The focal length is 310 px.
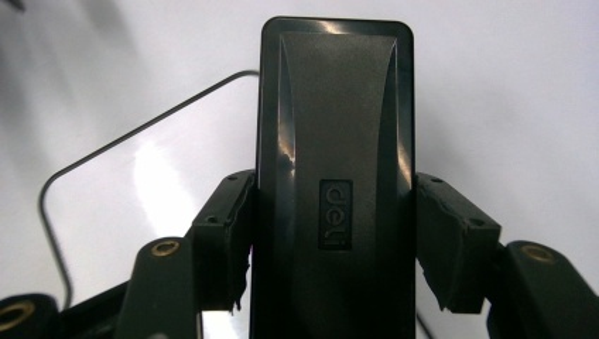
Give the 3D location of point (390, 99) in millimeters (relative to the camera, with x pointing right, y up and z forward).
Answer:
(24, 19, 82)

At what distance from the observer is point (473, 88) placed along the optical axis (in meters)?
0.188

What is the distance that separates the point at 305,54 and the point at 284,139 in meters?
0.024

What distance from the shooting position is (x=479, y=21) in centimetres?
19.8

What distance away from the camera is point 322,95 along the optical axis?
8.2 cm

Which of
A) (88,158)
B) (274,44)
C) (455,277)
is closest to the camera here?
(455,277)

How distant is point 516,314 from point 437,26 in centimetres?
19.5

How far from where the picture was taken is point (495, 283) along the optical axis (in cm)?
6.2

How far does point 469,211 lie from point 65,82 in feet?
0.827

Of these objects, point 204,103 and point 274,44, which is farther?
point 204,103

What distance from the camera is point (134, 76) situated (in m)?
0.206

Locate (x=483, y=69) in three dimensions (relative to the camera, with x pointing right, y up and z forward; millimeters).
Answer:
(115, 62, 190)

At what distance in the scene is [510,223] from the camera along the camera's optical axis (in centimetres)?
16.8

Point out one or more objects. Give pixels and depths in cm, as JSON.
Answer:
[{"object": "block", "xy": [332, 106], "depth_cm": 8.2}, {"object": "board", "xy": [140, 184], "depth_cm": 18.4}]

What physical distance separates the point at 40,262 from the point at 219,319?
11.5 cm

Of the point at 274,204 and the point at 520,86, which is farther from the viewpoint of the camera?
the point at 520,86

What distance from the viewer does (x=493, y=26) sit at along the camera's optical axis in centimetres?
19.7

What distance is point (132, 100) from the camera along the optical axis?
7.93 inches
